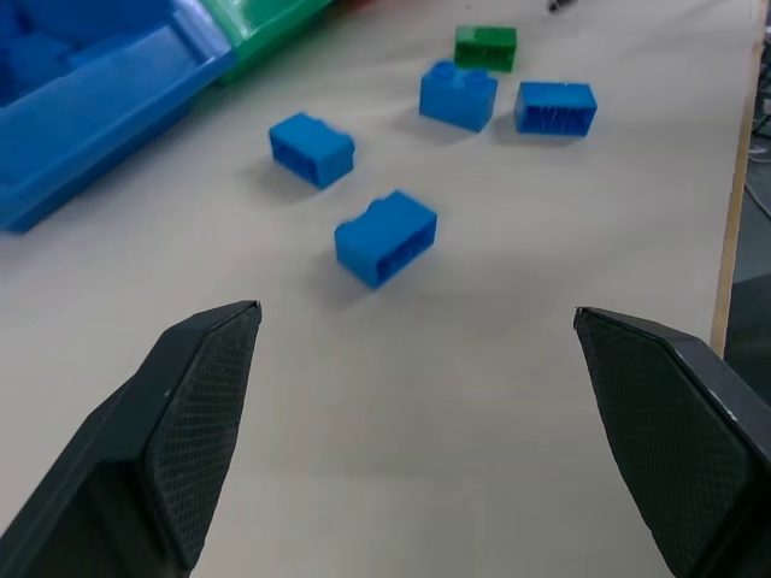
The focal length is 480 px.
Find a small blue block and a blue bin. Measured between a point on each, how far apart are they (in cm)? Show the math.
Small blue block: pixel (376, 243), depth ~ 16.0 cm
Blue bin: pixel (100, 75), depth ~ 17.6 cm
Offset in the image plane ~ 12.3 cm
Depth offset = 17.6 - 16.0 = 1.6 cm
Straight-line distance = sqrt(offset in the image plane**2 + depth offset**2) = sqrt(12.3**2 + 1.6**2) = 12.4 cm
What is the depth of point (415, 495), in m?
0.115
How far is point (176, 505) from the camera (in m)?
0.062
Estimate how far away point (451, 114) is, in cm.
22.0
